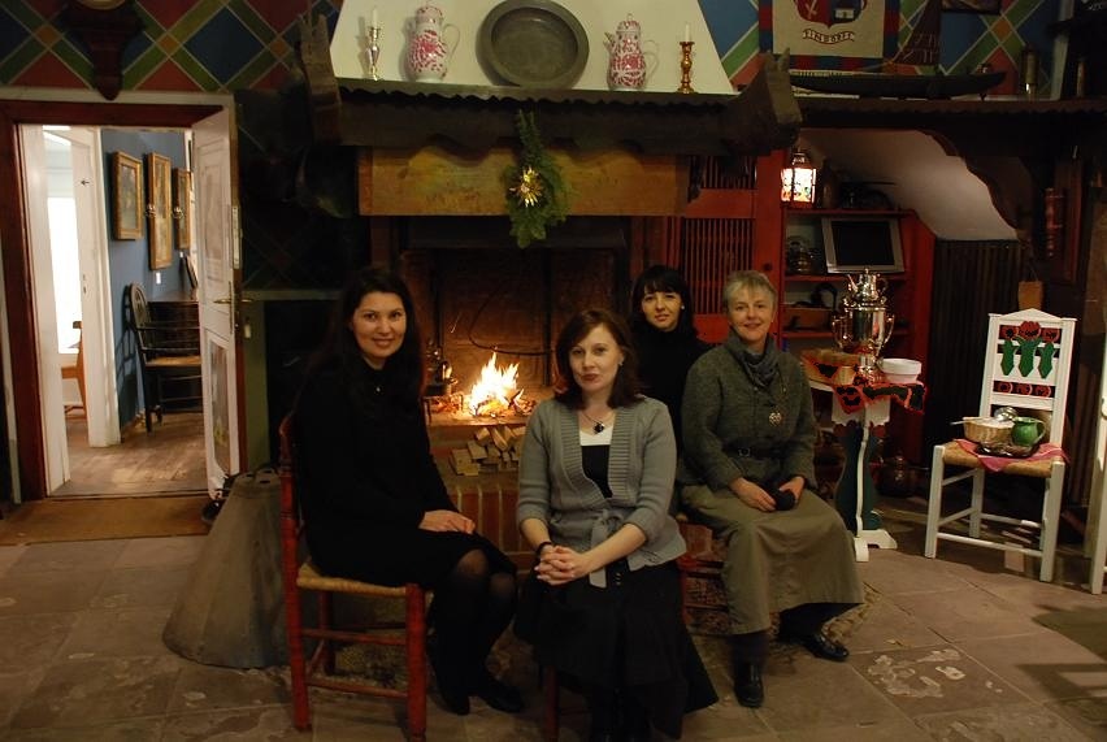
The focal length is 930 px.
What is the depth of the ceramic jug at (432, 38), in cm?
312.9
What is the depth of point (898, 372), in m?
3.688
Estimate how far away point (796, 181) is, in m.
4.371
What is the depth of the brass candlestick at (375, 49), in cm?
316.0
